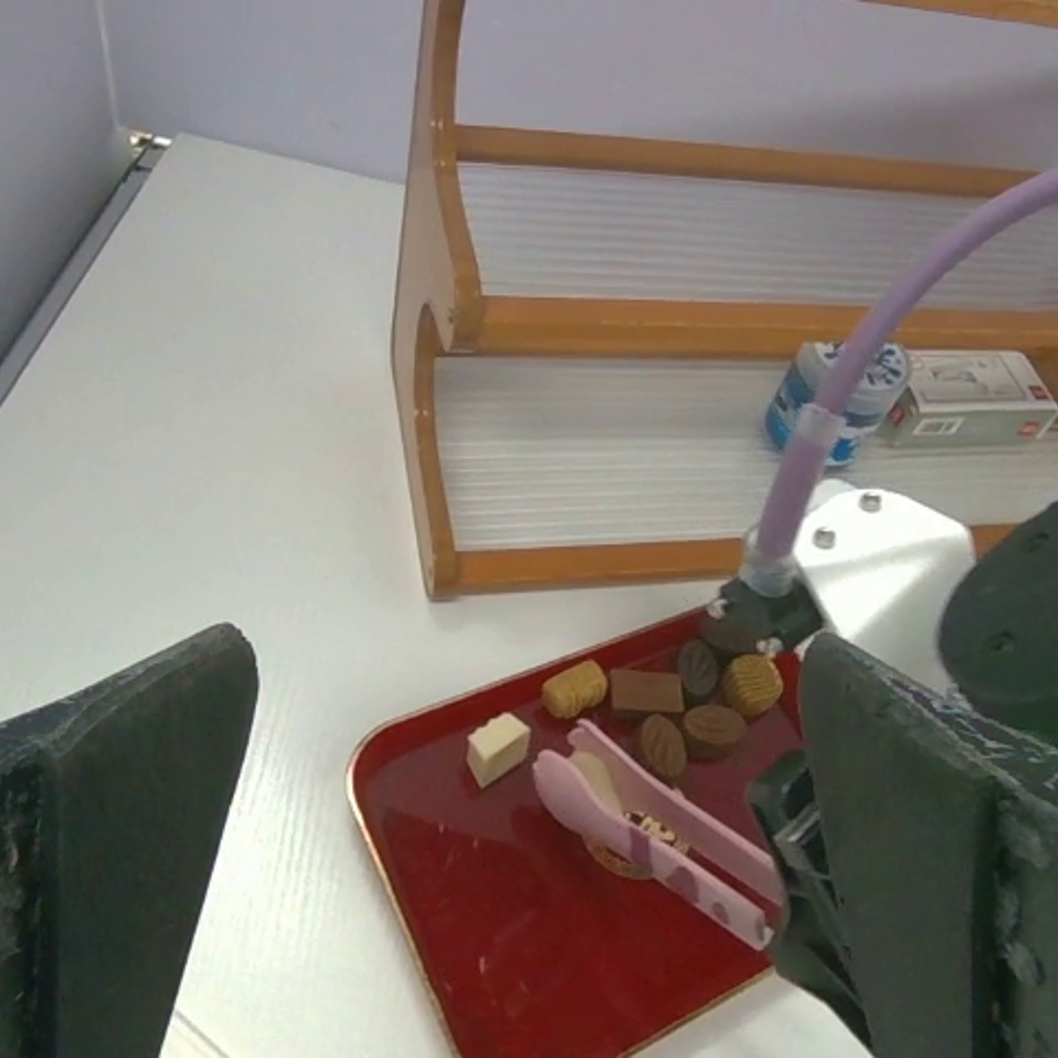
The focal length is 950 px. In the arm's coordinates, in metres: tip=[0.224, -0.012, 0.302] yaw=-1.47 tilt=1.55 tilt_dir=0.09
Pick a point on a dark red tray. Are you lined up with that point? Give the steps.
Dark red tray: pixel (512, 948)
Where the gripper would land if it went straight down: (381, 1022)
Offset right in the picture: about 0.051 m
Offset up in the picture: about 0.031 m
Picture right, in the arm's axes = (cos(yaw), sin(yaw)) = (cos(-1.47), sin(-1.47)) = (0.101, -0.995)
Picture up, in the arm's axes = (-sin(yaw), cos(yaw)) = (0.995, 0.101)
Move = offset right * picture right + offset up * picture up = 0.051 * (0.101, -0.995) + 0.031 * (0.995, 0.101) = (0.036, -0.048) m
Goal = tip + move = (0.224, -0.012) + (0.036, -0.048) = (0.260, -0.060) m
Distance to move = sqrt(0.036^2 + (-0.048)^2) = 0.060 m
Lined up (within 0.02 m)? 0.060 >= 0.02, so no
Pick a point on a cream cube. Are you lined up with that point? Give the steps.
Cream cube: pixel (497, 748)
Where the gripper would land if it went straight down: (381, 1022)
Offset right in the picture: about 0.036 m
Offset up in the picture: about 0.110 m
Picture right, in the arm's axes = (cos(yaw), sin(yaw)) = (cos(-1.47), sin(-1.47)) = (0.101, -0.995)
Picture up, in the arm's axes = (-sin(yaw), cos(yaw)) = (0.995, 0.101)
Move = offset right * picture right + offset up * picture up = 0.036 * (0.101, -0.995) + 0.110 * (0.995, 0.101) = (0.113, -0.025) m
Goal = tip + move = (0.224, -0.012) + (0.113, -0.025) = (0.337, -0.037) m
Distance to move = sqrt(0.113^2 + (-0.025)^2) = 0.116 m
Lined up (within 0.02 m)? 0.116 >= 0.02, so no
